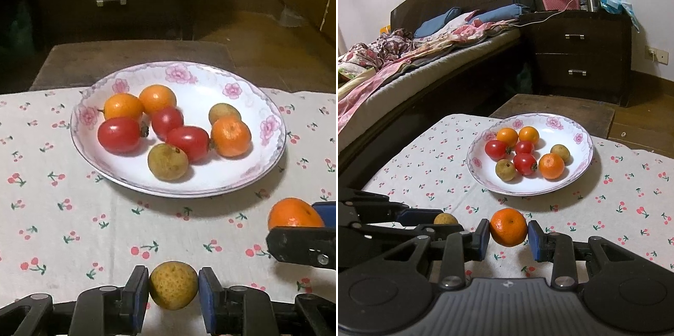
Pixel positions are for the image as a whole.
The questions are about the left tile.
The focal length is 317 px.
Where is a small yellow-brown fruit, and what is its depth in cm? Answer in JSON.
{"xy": [173, 285], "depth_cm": 14.7}
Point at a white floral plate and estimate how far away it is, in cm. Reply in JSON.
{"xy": [270, 128], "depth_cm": 27.0}
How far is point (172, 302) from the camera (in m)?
0.147
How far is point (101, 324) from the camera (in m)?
0.082
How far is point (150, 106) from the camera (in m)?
0.280
